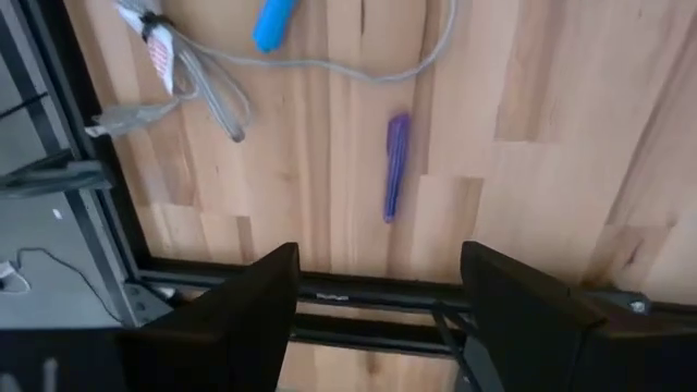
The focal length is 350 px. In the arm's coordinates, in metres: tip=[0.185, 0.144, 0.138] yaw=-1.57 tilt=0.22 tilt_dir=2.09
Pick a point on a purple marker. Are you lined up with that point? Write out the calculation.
Purple marker: pixel (396, 164)
Spot straight below the gripper: (408, 131)
Error right in the picture ≈ -0.006 m
Error up in the picture ≈ -0.024 m
Picture right, in the arm's axes = (cos(yaw), sin(yaw)) = (cos(-1.57), sin(-1.57)) = (0.001, -1.000)
Picture up, in the arm's axes = (-sin(yaw), cos(yaw)) = (1.000, 0.001)
Move = error right × picture right + error up × picture up = -0.006 × (0.001, -1.000) + (-0.024) × (1.000, 0.001) = (-0.024, 0.006) m
Goal = tip + move = (0.185, 0.144) + (-0.024, 0.006) = (0.161, 0.150) m
Length of the move = √((-0.024)² + 0.006²) = 0.025 m
Lined up (within 0.02 m)? 0.025 ≥ 0.02, so no
